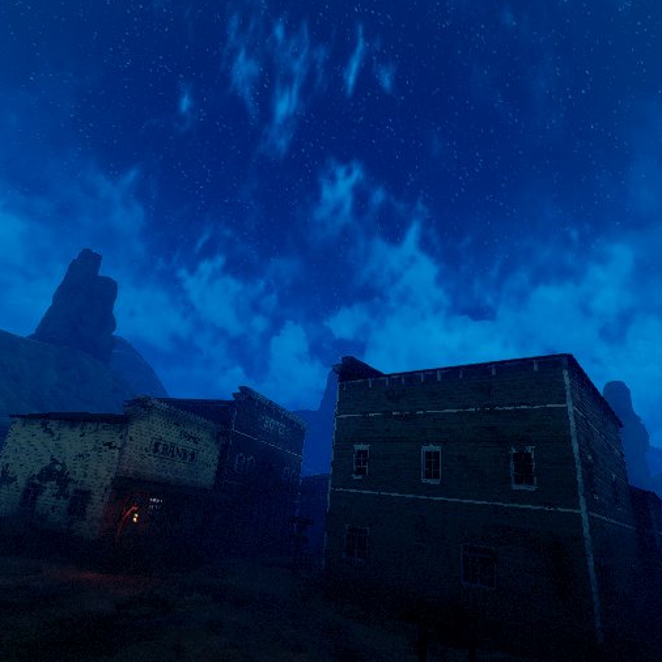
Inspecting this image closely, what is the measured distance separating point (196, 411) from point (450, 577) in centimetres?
2487

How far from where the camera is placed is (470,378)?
20.7m

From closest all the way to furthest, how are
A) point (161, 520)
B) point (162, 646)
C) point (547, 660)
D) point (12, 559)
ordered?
point (162, 646) → point (547, 660) → point (12, 559) → point (161, 520)

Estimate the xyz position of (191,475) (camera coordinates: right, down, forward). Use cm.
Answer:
(-987, 1030, 2889)

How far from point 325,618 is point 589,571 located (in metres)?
9.87

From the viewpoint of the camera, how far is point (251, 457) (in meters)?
37.1

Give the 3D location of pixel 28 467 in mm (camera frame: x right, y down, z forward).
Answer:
(-18763, 8563, 24626)

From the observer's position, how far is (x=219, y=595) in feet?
58.4

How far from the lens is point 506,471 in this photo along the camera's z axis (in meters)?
18.3

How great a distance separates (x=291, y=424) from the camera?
45.6 meters

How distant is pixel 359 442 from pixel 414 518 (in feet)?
15.8

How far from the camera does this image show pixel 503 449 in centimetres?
1871

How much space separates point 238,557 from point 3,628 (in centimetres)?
2088

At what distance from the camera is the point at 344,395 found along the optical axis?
25.0 m

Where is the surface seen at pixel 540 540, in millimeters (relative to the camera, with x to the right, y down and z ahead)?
(7965, 8092, 16700)

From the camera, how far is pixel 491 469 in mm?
18706

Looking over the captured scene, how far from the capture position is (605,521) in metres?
18.9

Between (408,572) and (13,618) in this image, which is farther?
(408,572)

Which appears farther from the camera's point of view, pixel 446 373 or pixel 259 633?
pixel 446 373

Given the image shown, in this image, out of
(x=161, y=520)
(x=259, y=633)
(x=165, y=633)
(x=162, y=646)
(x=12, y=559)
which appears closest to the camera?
(x=162, y=646)

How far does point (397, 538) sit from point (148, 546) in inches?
524

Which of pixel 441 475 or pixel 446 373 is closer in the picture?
pixel 441 475

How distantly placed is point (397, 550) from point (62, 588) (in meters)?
14.1
